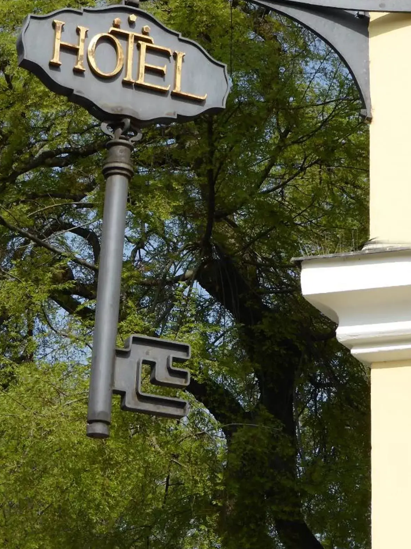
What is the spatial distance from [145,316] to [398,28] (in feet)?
25.2

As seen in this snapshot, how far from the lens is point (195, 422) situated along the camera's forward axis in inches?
456

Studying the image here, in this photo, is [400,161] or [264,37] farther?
[264,37]

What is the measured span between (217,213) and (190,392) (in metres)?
1.95

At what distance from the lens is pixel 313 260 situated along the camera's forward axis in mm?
4026

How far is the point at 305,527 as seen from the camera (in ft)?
42.0

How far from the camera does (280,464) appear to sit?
12123 mm

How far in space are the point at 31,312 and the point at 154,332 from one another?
1.45 metres

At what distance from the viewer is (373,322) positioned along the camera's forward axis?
3.96m

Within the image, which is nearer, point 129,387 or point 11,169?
point 129,387

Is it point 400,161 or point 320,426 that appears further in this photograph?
point 320,426

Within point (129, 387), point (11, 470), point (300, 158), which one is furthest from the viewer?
point (300, 158)

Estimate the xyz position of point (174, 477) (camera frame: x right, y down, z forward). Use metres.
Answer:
(-0.32, 2.05, 11.86)

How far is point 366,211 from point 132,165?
28.3ft

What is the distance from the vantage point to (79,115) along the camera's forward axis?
12050 mm

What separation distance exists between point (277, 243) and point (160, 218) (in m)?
1.74

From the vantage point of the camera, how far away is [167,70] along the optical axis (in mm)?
4124

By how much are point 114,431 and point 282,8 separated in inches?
249

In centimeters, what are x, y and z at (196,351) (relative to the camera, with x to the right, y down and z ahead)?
(-8, 72, 1107)

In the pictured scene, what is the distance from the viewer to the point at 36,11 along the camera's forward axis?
489 inches

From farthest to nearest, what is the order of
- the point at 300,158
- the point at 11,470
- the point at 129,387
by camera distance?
the point at 300,158 > the point at 11,470 > the point at 129,387

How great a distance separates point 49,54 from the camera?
3.98 meters

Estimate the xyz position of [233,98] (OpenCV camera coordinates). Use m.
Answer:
(0.30, -1.84, 12.22)
